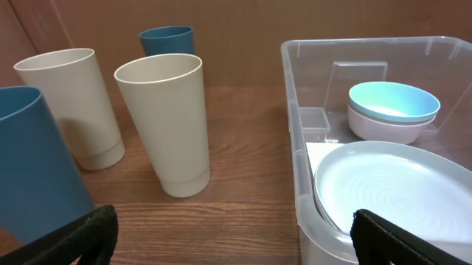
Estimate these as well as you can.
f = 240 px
Query: Of the two objects the small light-blue round bowl seen at x=392, y=101 and the blue cup seen at x=166, y=40, which is at the smaller distance from the gripper's fingertips?
[A] the blue cup
[B] the small light-blue round bowl
Result: [A]
Query: If the gripper moves 100 millimeters forward, will its fingertips undershoot the beige cup seen at x=179, y=126?
[A] No
[B] Yes
Result: [B]
Query: left or right: which way does the small light-blue round bowl seen at x=392, y=101 go to reach the beige cup seen at x=179, y=126?
[A] right
[B] left
Result: [B]
Query: To reach the beige cup seen at x=179, y=126, which vertical direction in the picture must the blue cup seen at x=166, y=40 travel?
[A] up
[B] down
Result: [B]
